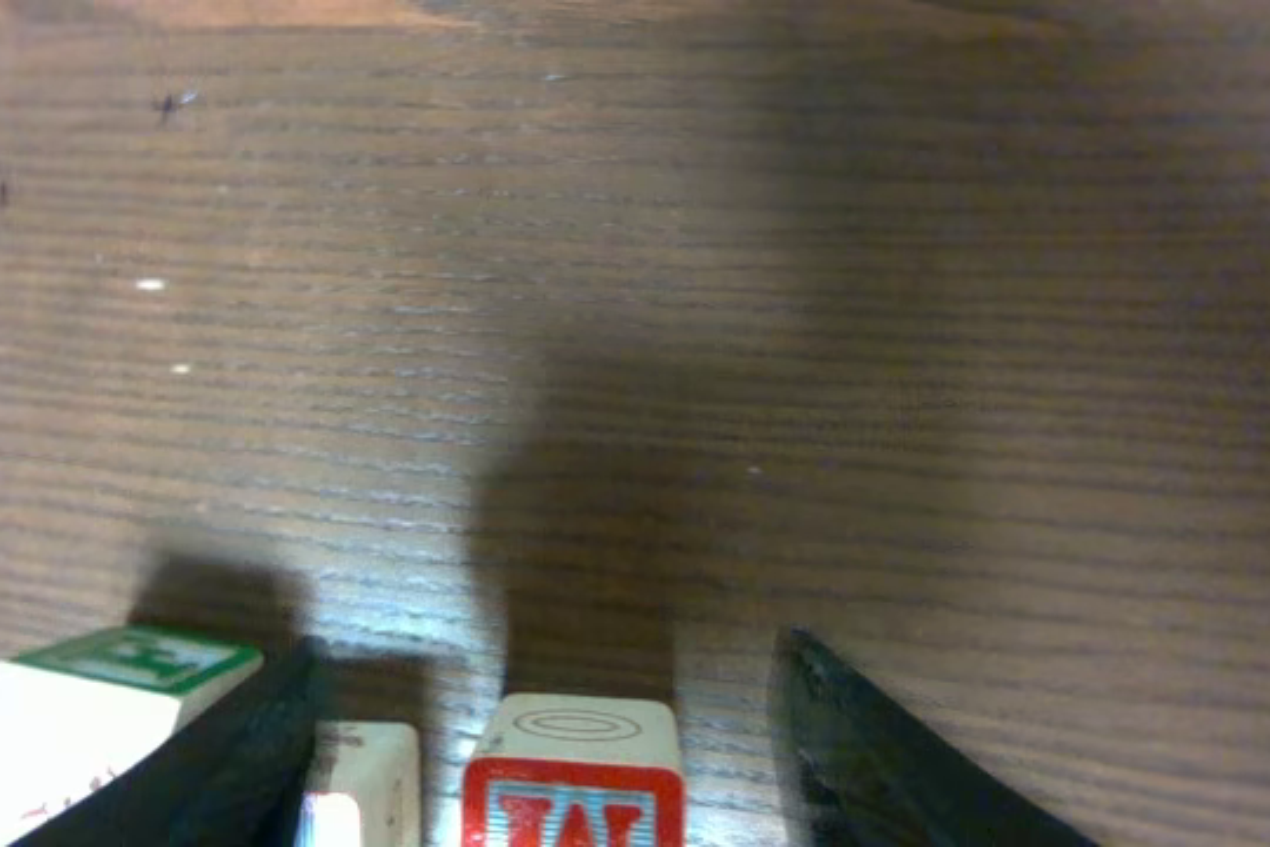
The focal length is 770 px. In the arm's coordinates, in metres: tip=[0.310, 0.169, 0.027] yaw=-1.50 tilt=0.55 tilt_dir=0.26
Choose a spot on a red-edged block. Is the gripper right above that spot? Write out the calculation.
Red-edged block: pixel (575, 768)
Going straight down, the gripper lands at: (564, 646)
Gap right in the image ~ 0.004 m
Gap up in the image ~ -0.010 m
Image right, in the arm's axes = (cos(yaw), sin(yaw)) = (cos(-1.50), sin(-1.50)) = (0.071, -0.997)
Image up, in the arm's axes = (-sin(yaw), cos(yaw)) = (0.997, 0.071)
Move = gap right * image right + gap up * image up = 0.004 * (0.071, -0.997) + (-0.010) * (0.997, 0.071) = (-0.010, -0.005) m
New position = tip + move = (0.310, 0.169) + (-0.010, -0.005) = (0.300, 0.164) m
Length of the move = sqrt((-0.010)**2 + (-0.005)**2) = 0.011 m
Lined up (within 0.02 m)? 0.011 < 0.02, so yes
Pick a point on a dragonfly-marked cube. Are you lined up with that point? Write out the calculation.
Dragonfly-marked cube: pixel (92, 697)
Going straight down, the gripper lands at: (564, 646)
Gap right in the image ~ -0.065 m
Gap up in the image ~ -0.003 m
Image right, in the arm's axes = (cos(yaw), sin(yaw)) = (cos(-1.50), sin(-1.50)) = (0.071, -0.997)
Image up, in the arm's axes = (-sin(yaw), cos(yaw)) = (0.997, 0.071)
Move = gap right * image right + gap up * image up = -0.065 * (0.071, -0.997) + (-0.003) * (0.997, 0.071) = (-0.008, 0.065) m
New position = tip + move = (0.310, 0.169) + (-0.008, 0.065) = (0.302, 0.234) m
Length of the move = sqrt((-0.008)**2 + 0.065**2) = 0.065 m
Lined up (within 0.02 m)? 0.065 >= 0.02, so no
